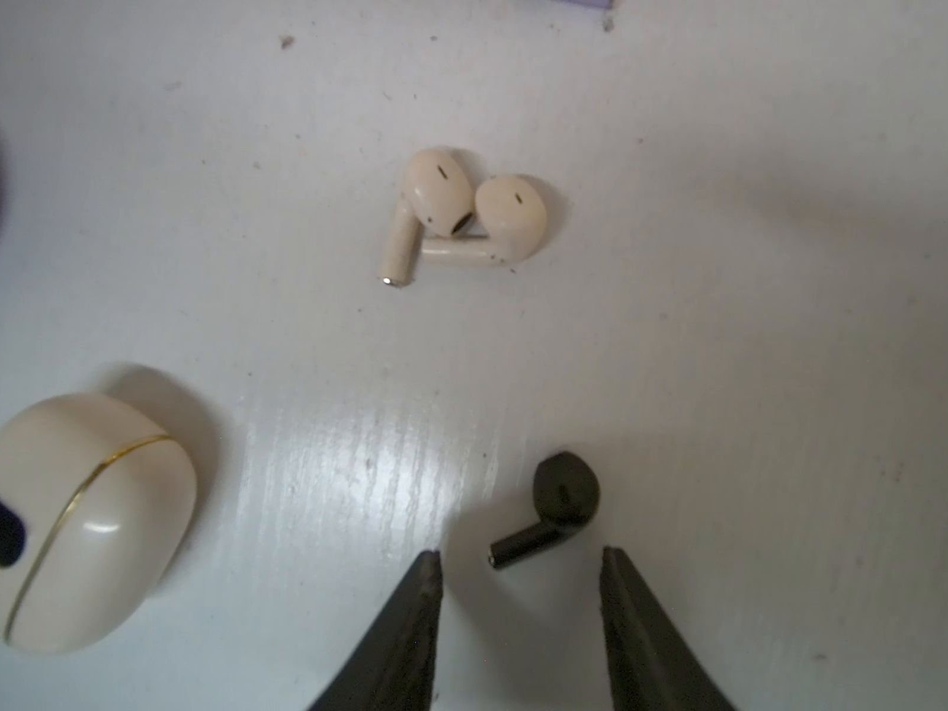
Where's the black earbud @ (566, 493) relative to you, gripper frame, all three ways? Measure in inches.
right: 0.4 inches, up: 0.8 inches, forward: 0.2 inches
